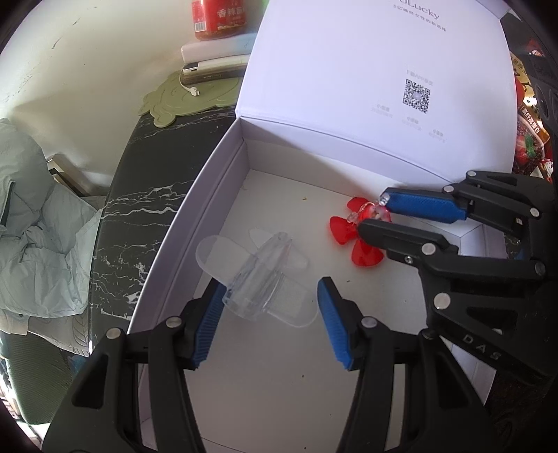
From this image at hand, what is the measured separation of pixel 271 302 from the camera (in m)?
0.115

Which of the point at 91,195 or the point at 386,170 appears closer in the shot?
the point at 386,170

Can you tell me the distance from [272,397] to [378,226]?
125mm

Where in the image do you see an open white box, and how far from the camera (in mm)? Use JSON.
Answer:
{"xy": [195, 208], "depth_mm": 111}

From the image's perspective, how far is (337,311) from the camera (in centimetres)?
8.4

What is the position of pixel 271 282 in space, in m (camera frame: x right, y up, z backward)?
(0.000, -0.034, -0.119)

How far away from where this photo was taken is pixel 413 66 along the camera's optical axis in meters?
0.088

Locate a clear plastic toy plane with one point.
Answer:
[259, 275]

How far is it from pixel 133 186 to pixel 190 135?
3.17 inches

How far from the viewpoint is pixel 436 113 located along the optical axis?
9.5cm

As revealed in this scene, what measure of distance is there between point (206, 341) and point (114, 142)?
0.533 metres

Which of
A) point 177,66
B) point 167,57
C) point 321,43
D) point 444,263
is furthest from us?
point 177,66

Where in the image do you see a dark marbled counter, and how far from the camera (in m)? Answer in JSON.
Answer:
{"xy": [139, 194], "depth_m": 0.173}

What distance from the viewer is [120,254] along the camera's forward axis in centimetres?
14.9

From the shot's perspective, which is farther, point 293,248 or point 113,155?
point 113,155

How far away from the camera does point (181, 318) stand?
75mm

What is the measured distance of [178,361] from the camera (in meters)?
0.056

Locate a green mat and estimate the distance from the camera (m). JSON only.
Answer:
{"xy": [188, 93], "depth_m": 0.235}

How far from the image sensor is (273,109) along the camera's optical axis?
121 millimetres

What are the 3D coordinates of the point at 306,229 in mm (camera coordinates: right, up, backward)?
(25, -5, -153)

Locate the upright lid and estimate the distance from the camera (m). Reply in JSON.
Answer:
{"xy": [348, 70], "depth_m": 0.101}

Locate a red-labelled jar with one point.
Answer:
[219,17]

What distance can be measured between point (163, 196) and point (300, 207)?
0.118 metres
